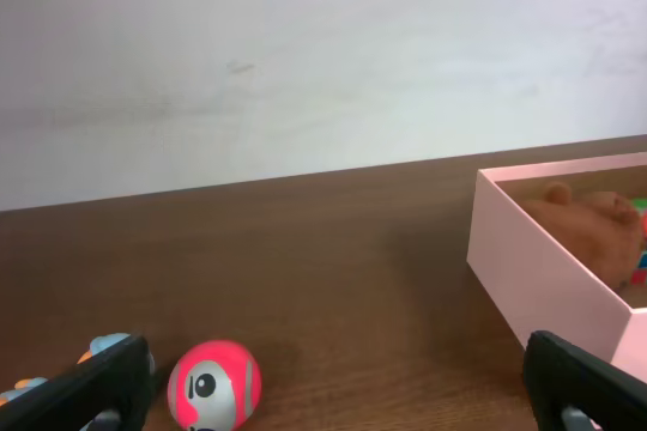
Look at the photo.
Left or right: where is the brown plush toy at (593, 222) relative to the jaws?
Right!
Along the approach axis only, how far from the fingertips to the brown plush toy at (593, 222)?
I'd say 19.5 centimeters.
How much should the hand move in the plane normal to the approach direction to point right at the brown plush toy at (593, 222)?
You'd move 19.3 centimeters right and 6.3 centimeters down.
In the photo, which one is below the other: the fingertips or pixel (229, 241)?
In the photo, the fingertips are below pixel (229, 241).
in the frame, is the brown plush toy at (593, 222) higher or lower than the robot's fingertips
The brown plush toy at (593, 222) is higher in the frame.
